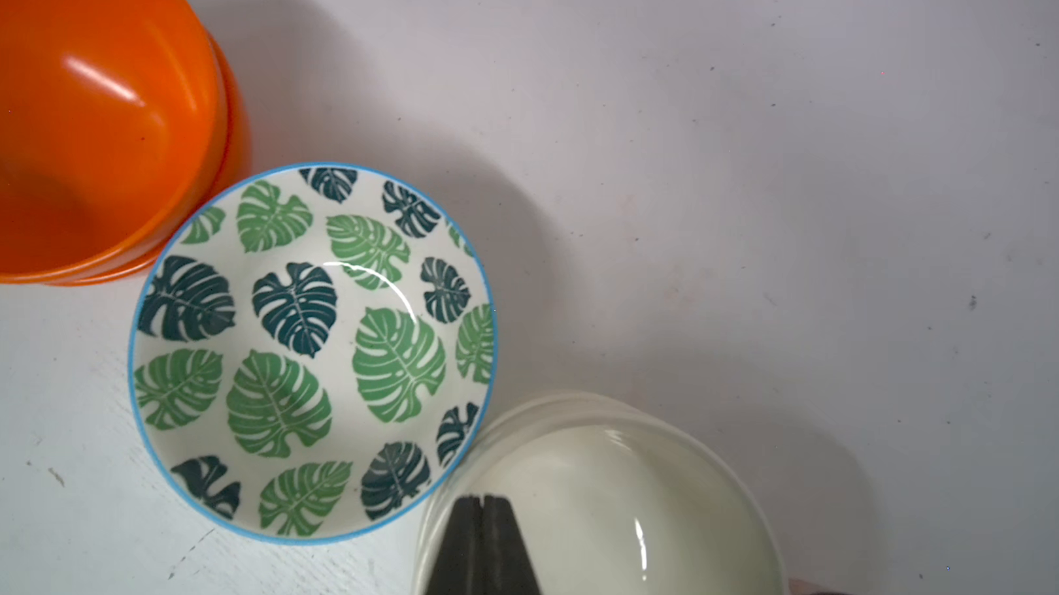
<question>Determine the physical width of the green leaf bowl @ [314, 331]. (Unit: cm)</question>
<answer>Maybe 12.3 centimetres.</answer>
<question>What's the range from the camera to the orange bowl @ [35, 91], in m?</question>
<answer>Looks like 0.178 metres.</answer>
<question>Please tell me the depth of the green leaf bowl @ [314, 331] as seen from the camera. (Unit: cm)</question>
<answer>19.3 centimetres or so.</answer>
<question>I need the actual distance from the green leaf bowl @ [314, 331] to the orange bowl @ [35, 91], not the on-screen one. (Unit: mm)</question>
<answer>143 millimetres</answer>
